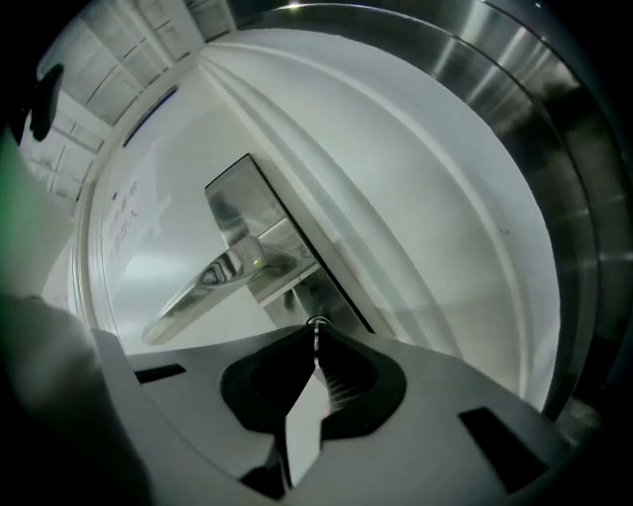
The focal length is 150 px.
1. In this picture, how far from the camera is the silver lock plate near (296, 297) (millimeters)?
Around 122 millimeters.
2. What's the range from the camera to the surface at (428, 302) (millimeters)?
Estimated at 90 millimeters.
3. Please tell me the depth of the surface at (214, 289) as seen from the camera. Use millimeters.
Close to 70 millimeters.
4. How do the surface at (392, 172) and the surface at (257, 186) compare, which is closer to the camera?
The surface at (392, 172) is nearer the lens.
5. What is the depth value of the surface at (390, 160) (millimeters)?
Close to 91 millimeters.
6. What's the depth of the surface at (258, 180) in this frame (millimeters)?
Approximately 138 millimeters.
